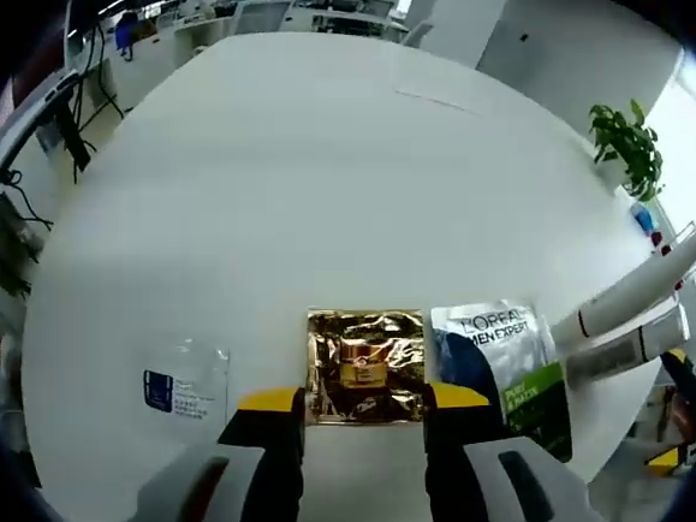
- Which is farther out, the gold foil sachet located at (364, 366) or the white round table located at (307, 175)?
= white round table
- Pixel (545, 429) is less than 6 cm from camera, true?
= no
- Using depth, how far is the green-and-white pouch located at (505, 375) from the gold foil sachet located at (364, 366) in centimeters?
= 10.0
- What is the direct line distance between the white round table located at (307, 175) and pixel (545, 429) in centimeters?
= 28.4
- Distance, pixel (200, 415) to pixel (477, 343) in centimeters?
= 17.7
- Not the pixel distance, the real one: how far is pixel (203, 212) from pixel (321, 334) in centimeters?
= 12.9
